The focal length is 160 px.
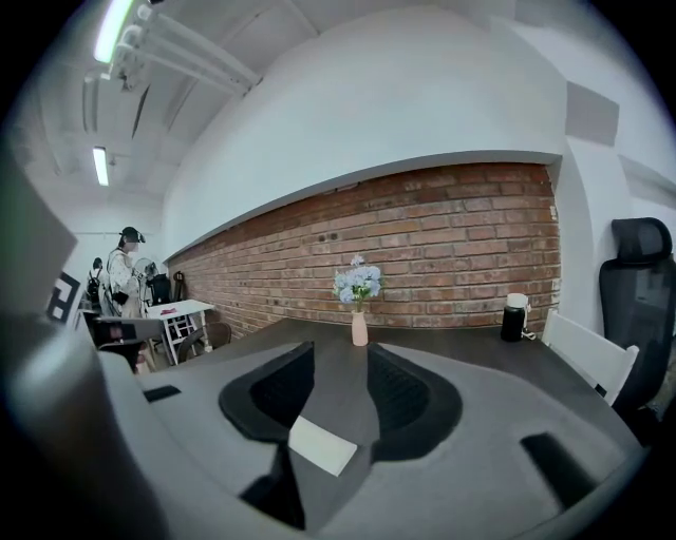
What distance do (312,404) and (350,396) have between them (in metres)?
0.091

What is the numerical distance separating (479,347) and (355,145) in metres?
0.870

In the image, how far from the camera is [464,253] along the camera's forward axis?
0.538 m

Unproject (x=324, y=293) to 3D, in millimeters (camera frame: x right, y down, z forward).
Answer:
(-76, 148, 816)

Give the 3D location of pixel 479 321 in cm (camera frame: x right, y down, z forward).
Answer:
(57.5, 23.1, 51.4)

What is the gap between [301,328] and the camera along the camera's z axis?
757 mm

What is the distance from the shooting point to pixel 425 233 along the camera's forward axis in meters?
0.601

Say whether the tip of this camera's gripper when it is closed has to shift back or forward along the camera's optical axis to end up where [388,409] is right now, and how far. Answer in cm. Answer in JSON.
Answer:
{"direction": "back", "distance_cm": 3.3}

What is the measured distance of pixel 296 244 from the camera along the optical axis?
0.881 meters

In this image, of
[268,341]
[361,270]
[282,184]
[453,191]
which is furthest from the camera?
[282,184]

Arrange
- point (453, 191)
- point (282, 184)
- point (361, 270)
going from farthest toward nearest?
1. point (282, 184)
2. point (453, 191)
3. point (361, 270)

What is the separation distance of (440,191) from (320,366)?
2.591 feet

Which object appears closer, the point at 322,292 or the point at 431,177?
the point at 431,177

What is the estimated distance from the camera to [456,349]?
1.357 ft

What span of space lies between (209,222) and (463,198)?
5.676 ft

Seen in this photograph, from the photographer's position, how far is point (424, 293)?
61.4 centimetres

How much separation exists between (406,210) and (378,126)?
1.207 ft

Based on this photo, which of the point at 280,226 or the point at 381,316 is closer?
the point at 381,316

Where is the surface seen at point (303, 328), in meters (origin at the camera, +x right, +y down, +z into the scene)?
(-0.178, 0.317, 0.755)

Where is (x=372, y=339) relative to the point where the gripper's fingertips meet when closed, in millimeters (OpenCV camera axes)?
(137, 239, 484)

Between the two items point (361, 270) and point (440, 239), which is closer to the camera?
point (361, 270)

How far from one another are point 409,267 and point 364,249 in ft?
0.688

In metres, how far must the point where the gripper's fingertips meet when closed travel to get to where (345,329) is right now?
0.648

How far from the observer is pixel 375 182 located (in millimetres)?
672

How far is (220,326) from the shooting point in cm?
100.5

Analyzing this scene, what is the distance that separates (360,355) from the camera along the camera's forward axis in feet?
1.589

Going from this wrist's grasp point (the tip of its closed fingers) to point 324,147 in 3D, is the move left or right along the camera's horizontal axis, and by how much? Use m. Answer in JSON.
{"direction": "left", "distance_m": 0.058}
